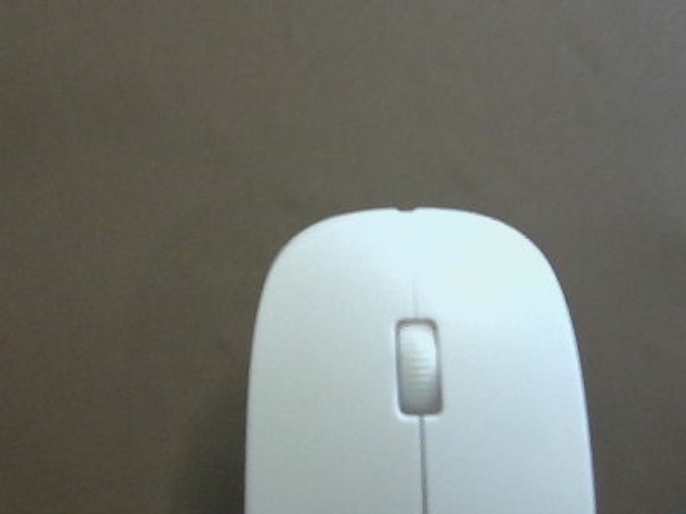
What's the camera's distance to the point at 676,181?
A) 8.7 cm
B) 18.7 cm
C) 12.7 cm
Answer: B
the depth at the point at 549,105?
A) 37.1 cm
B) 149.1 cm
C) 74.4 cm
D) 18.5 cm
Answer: D
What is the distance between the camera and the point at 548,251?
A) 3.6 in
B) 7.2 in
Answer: B
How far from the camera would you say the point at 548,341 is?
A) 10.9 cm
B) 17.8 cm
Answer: A
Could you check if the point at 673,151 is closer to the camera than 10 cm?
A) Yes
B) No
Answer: B
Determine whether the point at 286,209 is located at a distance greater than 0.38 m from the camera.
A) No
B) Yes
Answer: A
